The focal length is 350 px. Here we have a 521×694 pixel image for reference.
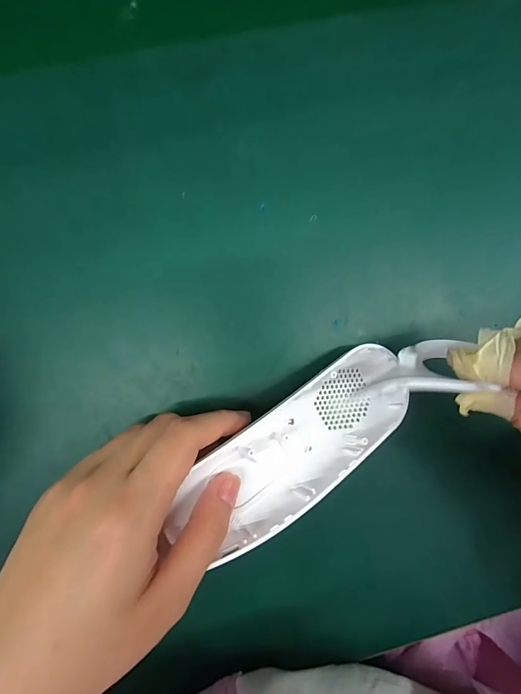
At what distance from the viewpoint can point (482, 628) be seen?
0.29 meters

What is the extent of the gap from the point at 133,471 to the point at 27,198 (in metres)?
0.24

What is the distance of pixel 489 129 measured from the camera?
276 millimetres

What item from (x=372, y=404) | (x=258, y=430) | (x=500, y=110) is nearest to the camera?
(x=258, y=430)

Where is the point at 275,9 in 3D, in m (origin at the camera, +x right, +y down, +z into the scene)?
(0.014, -0.315, 0.329)

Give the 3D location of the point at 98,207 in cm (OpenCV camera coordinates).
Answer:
(-14.7, -12.6, 32.0)

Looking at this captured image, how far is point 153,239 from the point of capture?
1.176 ft

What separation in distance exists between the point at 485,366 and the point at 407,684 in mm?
201

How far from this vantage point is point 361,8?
0.32 metres

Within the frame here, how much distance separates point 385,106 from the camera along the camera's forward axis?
12.91 inches

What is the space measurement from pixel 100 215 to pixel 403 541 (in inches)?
14.21

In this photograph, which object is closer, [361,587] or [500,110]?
[361,587]

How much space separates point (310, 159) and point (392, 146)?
0.264 ft

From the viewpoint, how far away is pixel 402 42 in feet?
1.01

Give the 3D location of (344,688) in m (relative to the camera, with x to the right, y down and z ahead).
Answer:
(0.046, 0.188, 0.194)

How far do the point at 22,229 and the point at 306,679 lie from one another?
1.145ft

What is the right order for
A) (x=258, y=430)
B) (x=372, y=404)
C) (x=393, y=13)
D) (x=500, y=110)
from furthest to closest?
1. (x=393, y=13)
2. (x=500, y=110)
3. (x=372, y=404)
4. (x=258, y=430)

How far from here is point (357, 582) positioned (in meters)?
0.24

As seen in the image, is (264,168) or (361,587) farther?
(264,168)

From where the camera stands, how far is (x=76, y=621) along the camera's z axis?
0.13 meters

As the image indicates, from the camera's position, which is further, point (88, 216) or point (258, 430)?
point (88, 216)

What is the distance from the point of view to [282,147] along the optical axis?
1.218ft

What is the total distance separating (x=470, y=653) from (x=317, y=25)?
56.6cm
